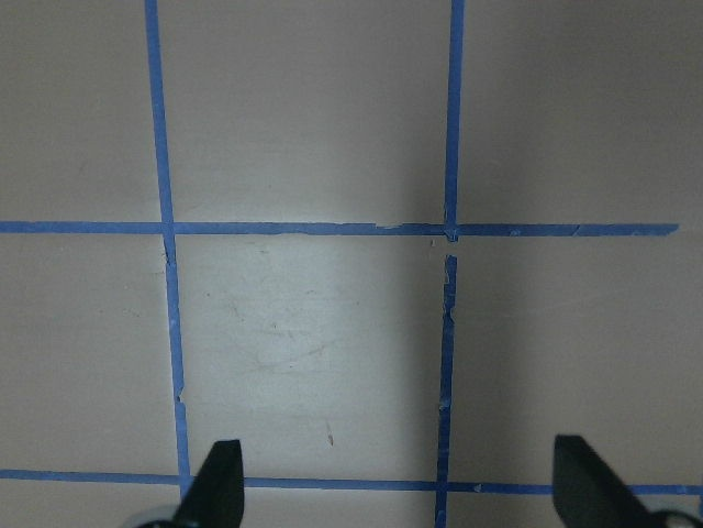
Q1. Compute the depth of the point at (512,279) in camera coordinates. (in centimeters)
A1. From the lens, the point at (512,279) is about 43.3 cm away.

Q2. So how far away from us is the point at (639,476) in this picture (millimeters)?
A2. The estimated depth of the point at (639,476) from the camera is 465 mm.

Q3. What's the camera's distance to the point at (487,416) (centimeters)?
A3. The point at (487,416) has a depth from the camera of 45.9 cm.

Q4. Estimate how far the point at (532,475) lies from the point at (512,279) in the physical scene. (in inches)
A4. The point at (532,475) lies at a distance from the point at (512,279) of about 7.4 in.

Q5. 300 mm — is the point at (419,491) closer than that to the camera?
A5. no

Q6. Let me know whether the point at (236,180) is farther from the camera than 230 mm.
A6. yes

